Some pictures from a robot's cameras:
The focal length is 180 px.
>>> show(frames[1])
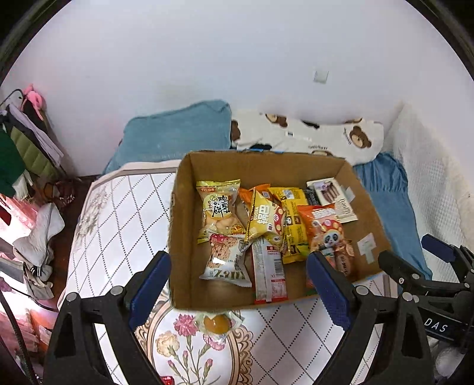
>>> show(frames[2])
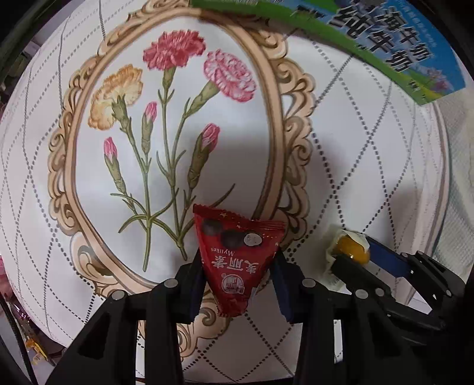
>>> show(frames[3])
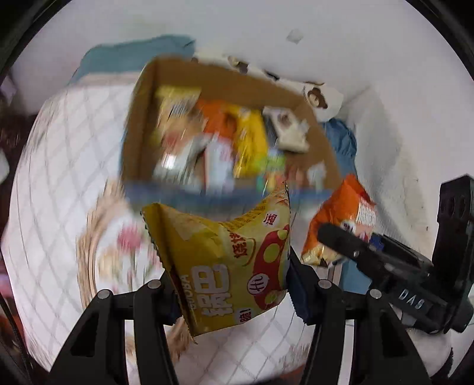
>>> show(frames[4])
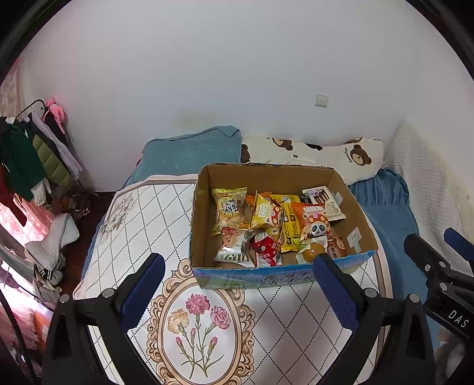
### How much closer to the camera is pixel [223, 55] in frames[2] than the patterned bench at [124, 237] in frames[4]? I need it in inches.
11.7

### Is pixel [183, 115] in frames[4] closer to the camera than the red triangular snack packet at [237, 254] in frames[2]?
No

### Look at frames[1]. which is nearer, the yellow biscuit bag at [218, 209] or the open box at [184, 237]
open box

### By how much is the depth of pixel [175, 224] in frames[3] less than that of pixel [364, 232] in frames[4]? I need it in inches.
9.6

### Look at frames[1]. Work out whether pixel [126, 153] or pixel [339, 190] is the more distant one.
pixel [126, 153]

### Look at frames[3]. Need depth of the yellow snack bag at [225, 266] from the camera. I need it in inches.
2.8

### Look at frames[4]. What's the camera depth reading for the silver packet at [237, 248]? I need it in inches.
13.1

